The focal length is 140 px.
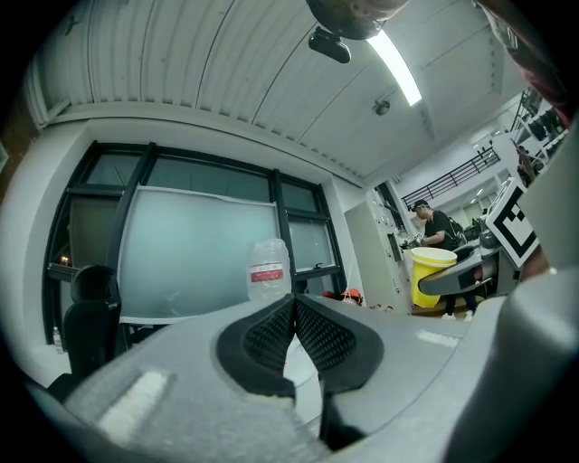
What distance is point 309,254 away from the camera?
1818mm

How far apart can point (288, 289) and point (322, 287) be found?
1.62m

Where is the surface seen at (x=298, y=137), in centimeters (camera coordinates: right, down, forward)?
(11.1, -133.5, 178.0)

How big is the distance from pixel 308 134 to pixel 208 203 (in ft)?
5.37

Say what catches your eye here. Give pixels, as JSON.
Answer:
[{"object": "window", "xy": [195, 250]}]

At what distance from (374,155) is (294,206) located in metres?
1.89

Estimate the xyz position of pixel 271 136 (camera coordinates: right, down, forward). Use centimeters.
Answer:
(-26.3, -124.9, 161.7)

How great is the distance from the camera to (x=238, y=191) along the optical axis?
1.66m

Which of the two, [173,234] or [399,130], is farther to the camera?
[399,130]

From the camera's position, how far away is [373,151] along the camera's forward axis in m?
2.10

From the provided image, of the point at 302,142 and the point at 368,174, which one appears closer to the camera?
the point at 302,142

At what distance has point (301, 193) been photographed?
7.571ft

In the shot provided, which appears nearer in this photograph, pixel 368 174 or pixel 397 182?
pixel 368 174

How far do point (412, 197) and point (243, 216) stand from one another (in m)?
8.59

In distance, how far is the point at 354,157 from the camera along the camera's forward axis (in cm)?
226.4

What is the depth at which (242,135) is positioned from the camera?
4.549 feet

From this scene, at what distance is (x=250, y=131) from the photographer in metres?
1.44

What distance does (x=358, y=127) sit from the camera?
5.382 feet
